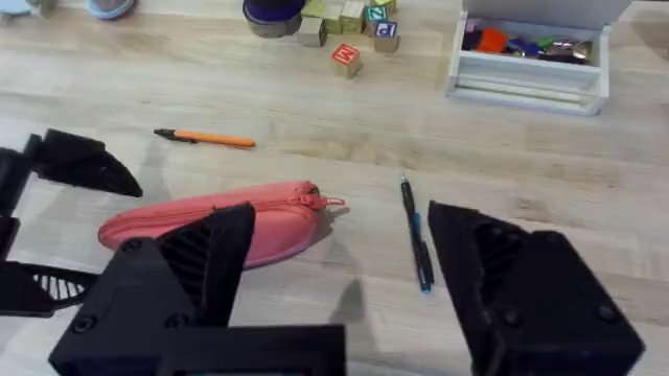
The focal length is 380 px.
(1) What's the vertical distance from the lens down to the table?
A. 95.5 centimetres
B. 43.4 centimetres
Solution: B
